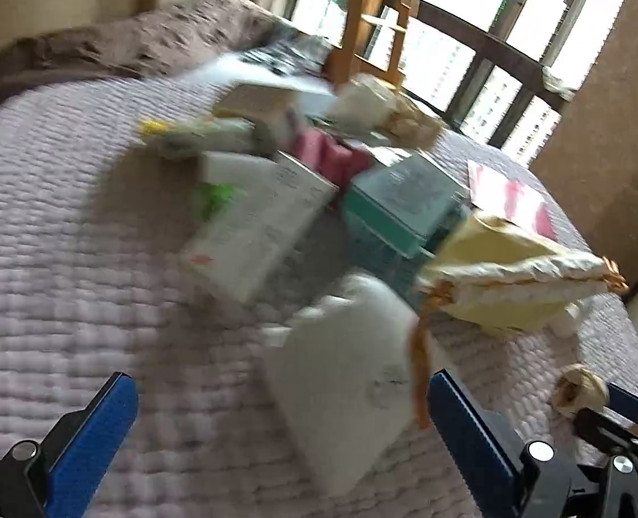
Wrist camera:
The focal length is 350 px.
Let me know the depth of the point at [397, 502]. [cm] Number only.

11.8

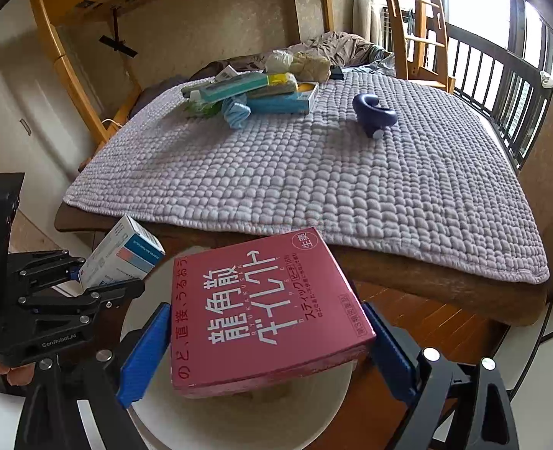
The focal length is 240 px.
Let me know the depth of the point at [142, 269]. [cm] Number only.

15.8

